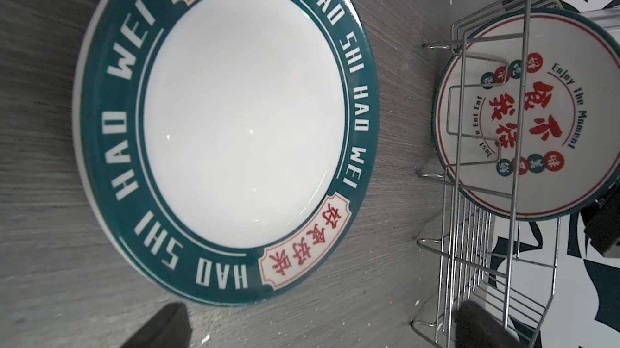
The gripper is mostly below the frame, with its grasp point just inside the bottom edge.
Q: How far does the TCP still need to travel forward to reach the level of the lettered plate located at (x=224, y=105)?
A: 10.9 centimeters
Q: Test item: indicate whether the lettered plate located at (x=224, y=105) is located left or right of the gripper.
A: left
